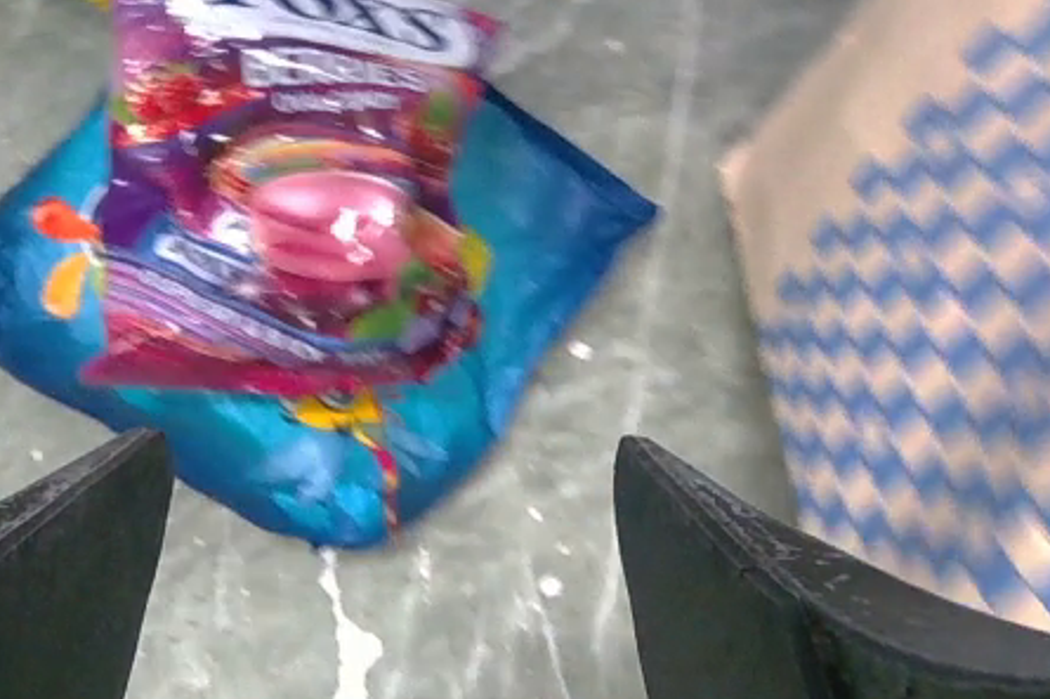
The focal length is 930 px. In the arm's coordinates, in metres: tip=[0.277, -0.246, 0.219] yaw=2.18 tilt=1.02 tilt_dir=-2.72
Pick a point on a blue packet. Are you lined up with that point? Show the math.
Blue packet: pixel (536, 232)
Where the gripper would land if lowered straight down: (298, 461)
Offset right in the picture ≈ 0.091 m
Offset up in the picture ≈ 0.087 m
Picture right, in the arm's axes = (cos(yaw), sin(yaw)) = (cos(2.18), sin(2.18)) = (-0.572, 0.820)
Picture up, in the arm's axes = (-sin(yaw), cos(yaw)) = (-0.820, -0.572)
Move = offset right * picture right + offset up * picture up = 0.091 * (-0.572, 0.820) + 0.087 * (-0.820, -0.572) = (-0.123, 0.025) m
New position = tip + move = (0.277, -0.246) + (-0.123, 0.025) = (0.154, -0.221) m
Length of the move = sqrt((-0.123)^2 + 0.025^2) = 0.126 m
Lined up (within 0.02 m)? 0.126 >= 0.02, so no
